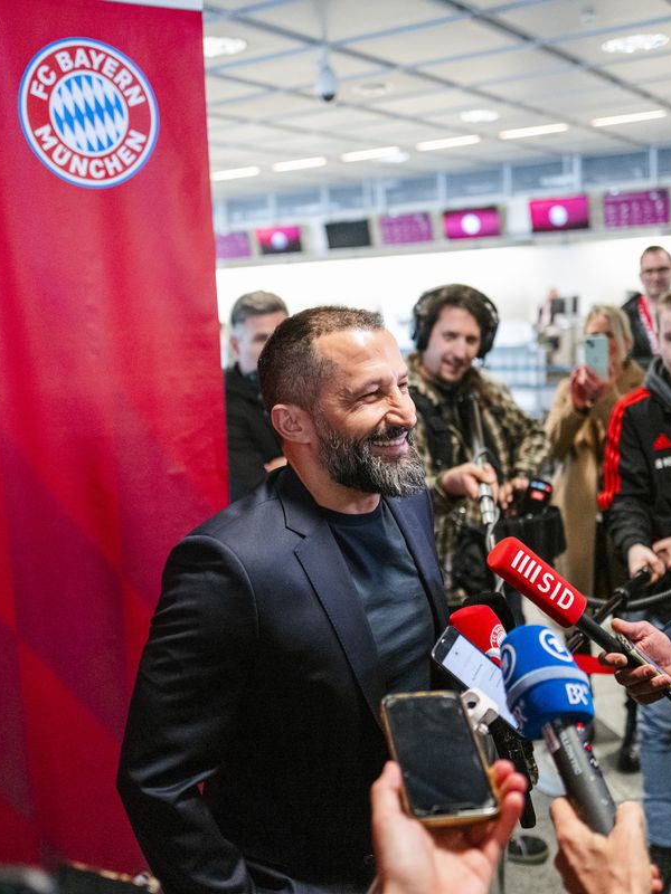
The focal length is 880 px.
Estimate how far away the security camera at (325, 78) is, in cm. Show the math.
Endpoints: (326, 54), (326, 103)
True size ≈ 32.7 cm
Size in the image = 103 − 54 = 49 px
Distance from the camera = focal length × true size / size in the image = 880 × 32.7 / 49 = 587.3 cm
